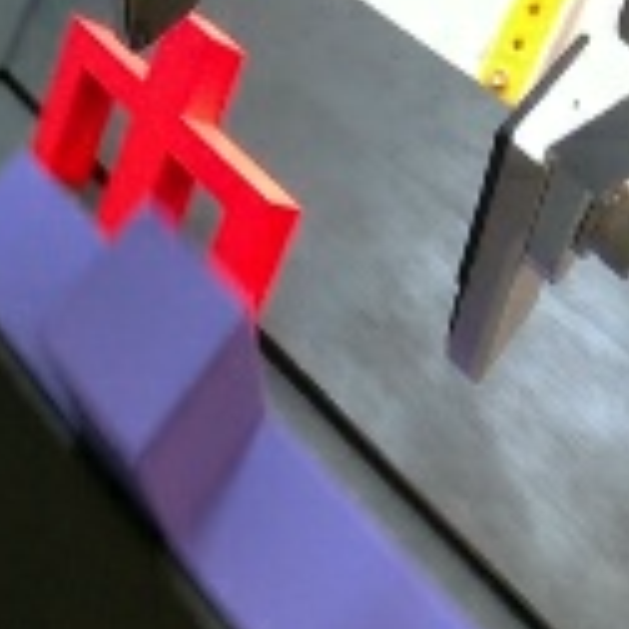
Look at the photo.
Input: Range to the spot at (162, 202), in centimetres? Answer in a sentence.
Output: Measured from the camera, the spot at (162, 202) is 39.5 cm away.
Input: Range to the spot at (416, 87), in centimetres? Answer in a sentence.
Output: Measured from the camera, the spot at (416, 87) is 49.2 cm away.
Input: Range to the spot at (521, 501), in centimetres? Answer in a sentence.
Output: Measured from the camera, the spot at (521, 501) is 37.6 cm away.
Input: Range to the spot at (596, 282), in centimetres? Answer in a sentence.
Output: Measured from the camera, the spot at (596, 282) is 43.0 cm away.
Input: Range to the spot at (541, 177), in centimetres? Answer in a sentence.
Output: Measured from the camera, the spot at (541, 177) is 10.4 cm away.
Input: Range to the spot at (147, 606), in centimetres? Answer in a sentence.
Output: Measured from the camera, the spot at (147, 606) is 15.9 cm away.
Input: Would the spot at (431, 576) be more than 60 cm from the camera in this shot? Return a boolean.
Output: False
